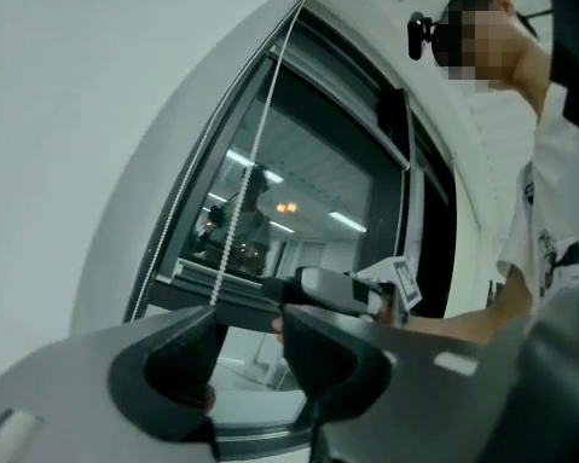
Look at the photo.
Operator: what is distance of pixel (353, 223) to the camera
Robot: 70.8 centimeters.
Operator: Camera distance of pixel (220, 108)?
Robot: 35.6 centimeters.
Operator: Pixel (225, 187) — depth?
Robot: 41.1 centimeters.
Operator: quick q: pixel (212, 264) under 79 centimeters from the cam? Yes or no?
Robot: Yes.
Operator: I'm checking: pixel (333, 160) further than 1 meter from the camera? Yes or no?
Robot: No.
